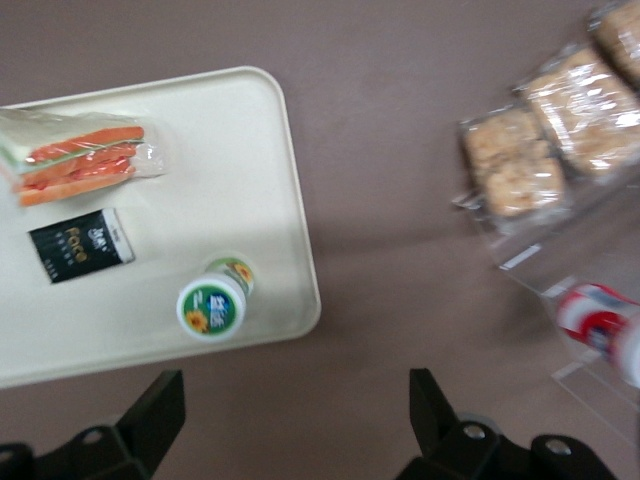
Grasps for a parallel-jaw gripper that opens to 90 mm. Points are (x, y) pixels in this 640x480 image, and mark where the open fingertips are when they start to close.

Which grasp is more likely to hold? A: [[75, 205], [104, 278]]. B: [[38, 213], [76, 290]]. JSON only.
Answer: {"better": "B", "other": "blocked"}

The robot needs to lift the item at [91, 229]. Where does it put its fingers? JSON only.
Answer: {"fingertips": [[50, 214], [130, 270]]}

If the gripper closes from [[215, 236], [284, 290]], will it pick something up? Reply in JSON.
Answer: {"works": false, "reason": "slips"}

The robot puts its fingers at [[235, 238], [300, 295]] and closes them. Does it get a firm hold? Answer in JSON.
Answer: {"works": false, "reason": "misses"}

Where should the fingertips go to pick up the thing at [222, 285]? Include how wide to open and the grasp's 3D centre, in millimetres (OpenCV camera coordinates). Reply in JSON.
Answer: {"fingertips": [[181, 274], [254, 321]], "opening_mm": 75, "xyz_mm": [-92, 50, 335]}

